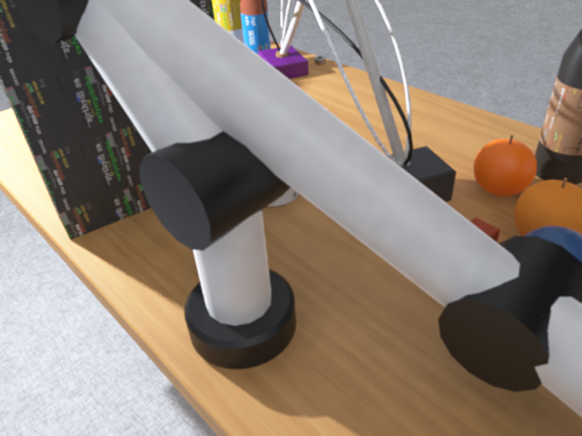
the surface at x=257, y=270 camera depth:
0.38 meters
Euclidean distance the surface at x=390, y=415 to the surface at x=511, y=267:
0.14 meters
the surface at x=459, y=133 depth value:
0.69 meters
